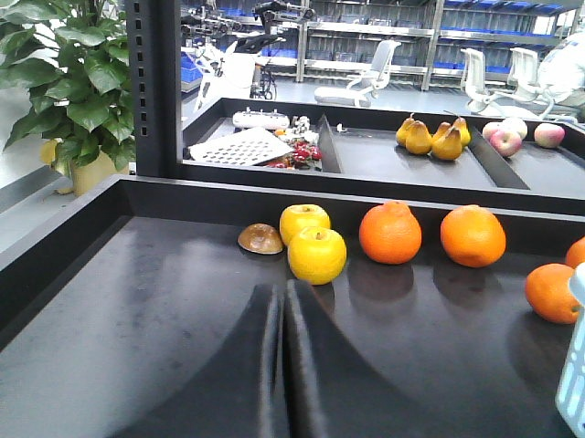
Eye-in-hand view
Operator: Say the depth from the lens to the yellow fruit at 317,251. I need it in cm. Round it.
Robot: It's about 66cm away.
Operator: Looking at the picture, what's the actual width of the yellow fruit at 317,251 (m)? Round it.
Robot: I'd estimate 0.09m.
